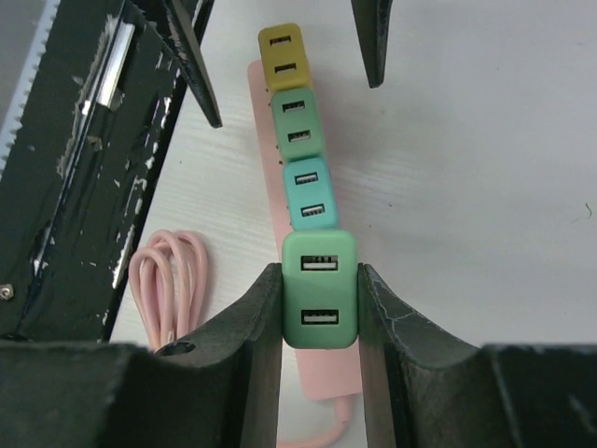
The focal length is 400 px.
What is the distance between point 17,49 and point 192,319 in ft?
0.858

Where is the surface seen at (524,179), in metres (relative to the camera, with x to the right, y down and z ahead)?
(0.160, -0.031, 0.273)

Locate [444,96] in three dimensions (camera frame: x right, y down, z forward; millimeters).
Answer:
(107, -94, 289)

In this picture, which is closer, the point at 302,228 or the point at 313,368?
the point at 302,228

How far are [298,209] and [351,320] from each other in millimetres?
93

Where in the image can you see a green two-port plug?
[319, 303]

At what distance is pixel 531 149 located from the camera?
27.5 cm

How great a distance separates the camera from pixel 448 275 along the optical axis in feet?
0.888

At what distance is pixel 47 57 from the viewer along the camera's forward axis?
33.1 cm

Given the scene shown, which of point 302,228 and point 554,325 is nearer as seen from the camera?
point 302,228

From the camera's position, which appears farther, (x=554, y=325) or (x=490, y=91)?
(x=490, y=91)

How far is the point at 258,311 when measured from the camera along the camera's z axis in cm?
9.8

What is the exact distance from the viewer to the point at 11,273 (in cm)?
30.8

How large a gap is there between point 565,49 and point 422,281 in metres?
0.202

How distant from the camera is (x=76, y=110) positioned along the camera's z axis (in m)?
0.320

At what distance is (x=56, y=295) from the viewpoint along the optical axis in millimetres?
304

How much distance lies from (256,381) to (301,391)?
213 millimetres

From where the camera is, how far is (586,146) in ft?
0.888
